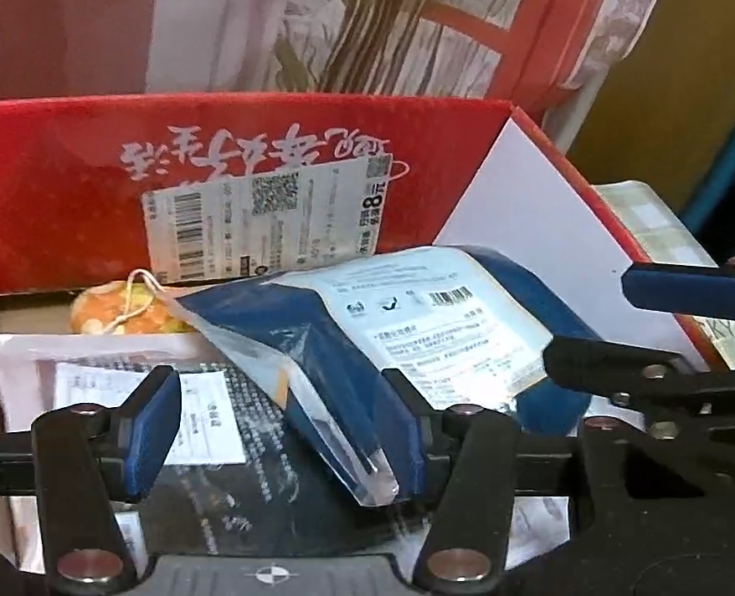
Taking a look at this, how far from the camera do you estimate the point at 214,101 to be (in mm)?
252

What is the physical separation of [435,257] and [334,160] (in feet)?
0.230

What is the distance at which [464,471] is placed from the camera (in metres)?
0.088

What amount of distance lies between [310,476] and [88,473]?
0.155 meters

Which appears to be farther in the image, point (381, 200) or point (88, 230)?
point (381, 200)

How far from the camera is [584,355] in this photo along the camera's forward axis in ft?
0.698

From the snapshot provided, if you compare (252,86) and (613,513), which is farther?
(252,86)

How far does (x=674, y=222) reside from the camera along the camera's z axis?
56.5 centimetres

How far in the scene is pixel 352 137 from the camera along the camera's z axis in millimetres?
299

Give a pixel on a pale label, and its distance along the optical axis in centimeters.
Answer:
(420,329), 25.6 centimeters

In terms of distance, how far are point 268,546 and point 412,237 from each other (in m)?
0.224

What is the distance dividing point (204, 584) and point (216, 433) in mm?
177

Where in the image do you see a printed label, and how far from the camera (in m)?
(85, 379), 0.226 m

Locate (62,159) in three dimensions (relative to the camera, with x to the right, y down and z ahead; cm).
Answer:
(-13.0, -5.8, 23.8)

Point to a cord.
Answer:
(148, 286)

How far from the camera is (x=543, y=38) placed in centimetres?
47.0

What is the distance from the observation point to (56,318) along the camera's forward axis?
29.2 centimetres

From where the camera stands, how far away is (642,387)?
182mm

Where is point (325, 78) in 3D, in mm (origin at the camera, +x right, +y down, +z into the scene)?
(-32, -176, 480)

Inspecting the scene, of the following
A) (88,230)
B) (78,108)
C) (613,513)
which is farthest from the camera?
(88,230)
